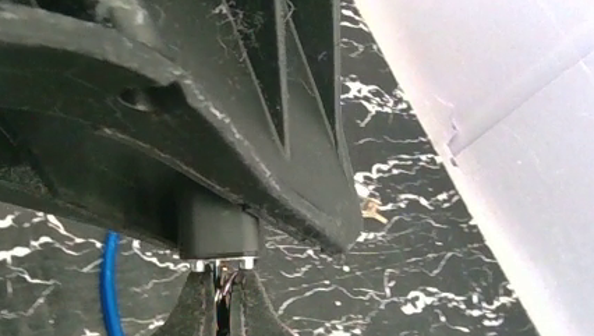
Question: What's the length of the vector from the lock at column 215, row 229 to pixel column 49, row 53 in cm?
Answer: 6.9 cm.

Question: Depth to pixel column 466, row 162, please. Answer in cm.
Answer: 91.7 cm.

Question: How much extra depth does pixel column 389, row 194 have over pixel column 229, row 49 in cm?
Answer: 71.4 cm.

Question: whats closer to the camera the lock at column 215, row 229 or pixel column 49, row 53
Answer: Pixel column 49, row 53.

